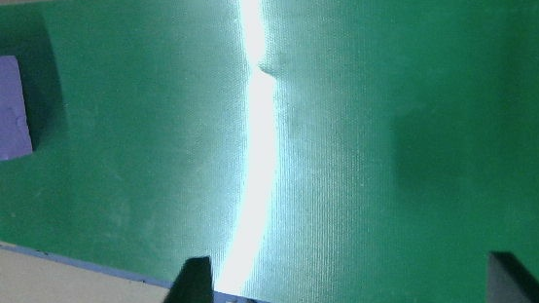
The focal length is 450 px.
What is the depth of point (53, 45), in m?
0.248
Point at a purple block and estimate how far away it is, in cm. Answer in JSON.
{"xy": [16, 144], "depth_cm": 26.0}
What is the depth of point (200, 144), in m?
0.220
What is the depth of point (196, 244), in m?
0.226
